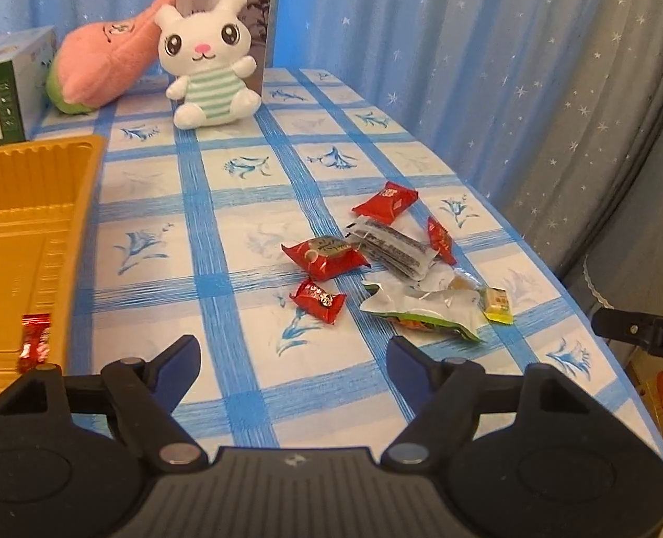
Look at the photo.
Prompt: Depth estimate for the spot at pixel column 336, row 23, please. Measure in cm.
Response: 69.4

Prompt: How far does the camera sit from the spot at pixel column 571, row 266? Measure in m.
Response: 1.234

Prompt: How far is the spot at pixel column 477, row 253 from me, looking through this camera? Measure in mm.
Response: 404

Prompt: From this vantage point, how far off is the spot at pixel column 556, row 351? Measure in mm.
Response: 325

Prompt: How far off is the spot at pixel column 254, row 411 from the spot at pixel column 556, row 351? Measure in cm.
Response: 27.8

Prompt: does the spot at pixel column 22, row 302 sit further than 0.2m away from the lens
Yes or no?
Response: Yes

